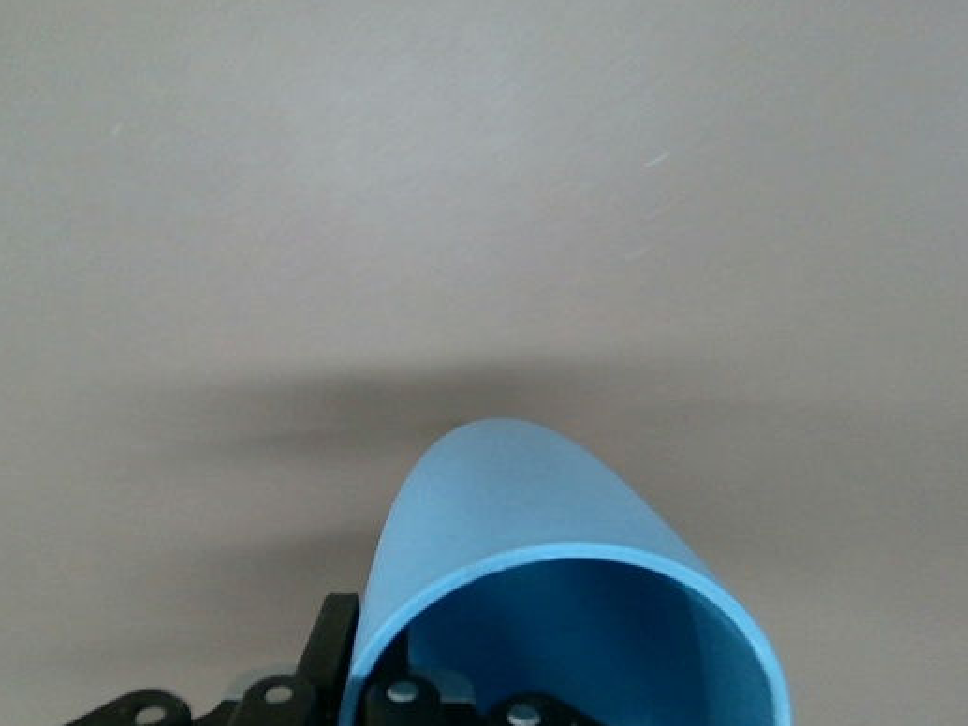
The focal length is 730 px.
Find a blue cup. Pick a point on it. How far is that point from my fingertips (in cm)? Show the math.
Where the fingertips would meet: at (361, 637), depth: about 16.4 cm
Blue cup: at (540, 579), depth: about 20.9 cm
Forward = object depth - fingertip depth = 20.9 - 16.4 = 4.5 cm
Right of the fingertips: about 4.9 cm
Down from the fingertips: about 0.0 cm
Distance = sqrt(forward^2 + right^2 + down^2) = sqrt(4.5^2 + 4.9^2 + 0.0^2) = 6.7 cm
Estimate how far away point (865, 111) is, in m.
0.247
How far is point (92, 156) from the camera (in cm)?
25.6
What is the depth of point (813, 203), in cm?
25.2
